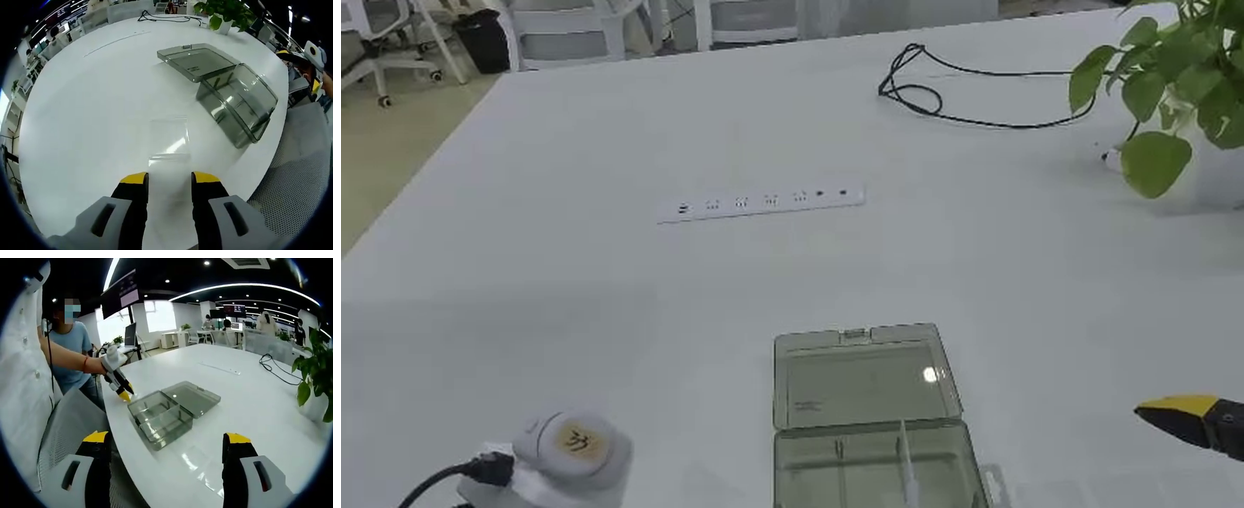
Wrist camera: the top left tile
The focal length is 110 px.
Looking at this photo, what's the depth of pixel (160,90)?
approx. 179 millimeters
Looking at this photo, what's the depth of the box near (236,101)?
approx. 181 millimeters
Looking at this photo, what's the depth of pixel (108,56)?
approx. 235 millimeters
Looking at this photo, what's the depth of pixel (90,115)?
approx. 151 millimeters
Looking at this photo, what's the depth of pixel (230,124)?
approx. 132 millimeters
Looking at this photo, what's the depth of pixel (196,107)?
approx. 168 millimeters
